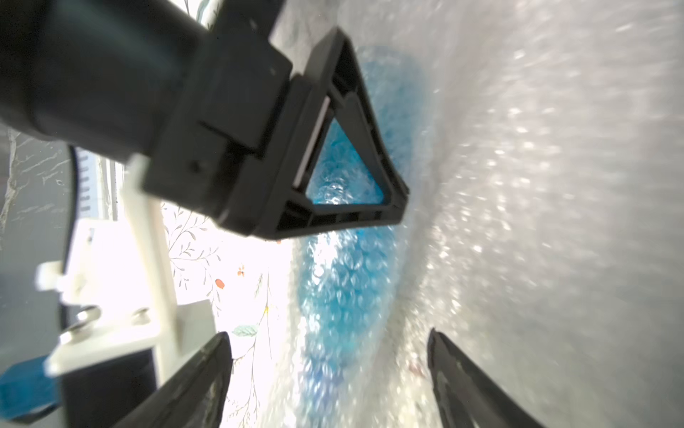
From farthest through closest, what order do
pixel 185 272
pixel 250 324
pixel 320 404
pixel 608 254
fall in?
pixel 185 272 → pixel 250 324 → pixel 320 404 → pixel 608 254

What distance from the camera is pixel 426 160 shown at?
0.162m

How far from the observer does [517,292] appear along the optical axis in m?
0.145

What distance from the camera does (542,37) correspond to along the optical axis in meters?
0.142

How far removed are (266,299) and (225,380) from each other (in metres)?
0.108

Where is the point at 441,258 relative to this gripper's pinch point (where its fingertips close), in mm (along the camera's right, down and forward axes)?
(72, -21, 63)

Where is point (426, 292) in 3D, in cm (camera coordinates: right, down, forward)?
(6.4, 5.1, 16.1)

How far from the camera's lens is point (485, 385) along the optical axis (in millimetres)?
66

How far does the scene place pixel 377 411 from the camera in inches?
6.73

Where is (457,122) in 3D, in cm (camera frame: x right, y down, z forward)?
(8.2, -5.3, 15.6)

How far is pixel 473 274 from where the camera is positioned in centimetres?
15.2

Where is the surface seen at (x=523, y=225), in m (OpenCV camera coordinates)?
(0.115, 0.008, 0.144)

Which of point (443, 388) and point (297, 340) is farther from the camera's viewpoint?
point (297, 340)

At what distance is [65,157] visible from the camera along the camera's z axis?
11.33 inches

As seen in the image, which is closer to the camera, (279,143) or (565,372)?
(279,143)

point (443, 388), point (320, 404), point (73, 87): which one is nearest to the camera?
point (73, 87)

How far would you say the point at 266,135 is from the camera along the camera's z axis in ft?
0.237

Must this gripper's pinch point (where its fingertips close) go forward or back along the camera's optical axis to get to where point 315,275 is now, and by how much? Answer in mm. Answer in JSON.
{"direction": "forward", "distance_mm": 90}

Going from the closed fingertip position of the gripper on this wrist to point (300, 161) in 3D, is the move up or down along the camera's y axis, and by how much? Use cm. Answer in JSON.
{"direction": "up", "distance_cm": 6.5}

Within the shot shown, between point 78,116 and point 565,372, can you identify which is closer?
point 78,116

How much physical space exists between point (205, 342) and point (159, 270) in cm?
3.3

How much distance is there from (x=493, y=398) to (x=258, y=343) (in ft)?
0.607

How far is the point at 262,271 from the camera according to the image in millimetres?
202

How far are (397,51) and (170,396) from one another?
0.204m

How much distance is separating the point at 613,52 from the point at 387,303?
0.187 meters

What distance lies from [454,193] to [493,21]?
10.3 centimetres

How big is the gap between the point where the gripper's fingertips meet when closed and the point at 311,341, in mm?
103
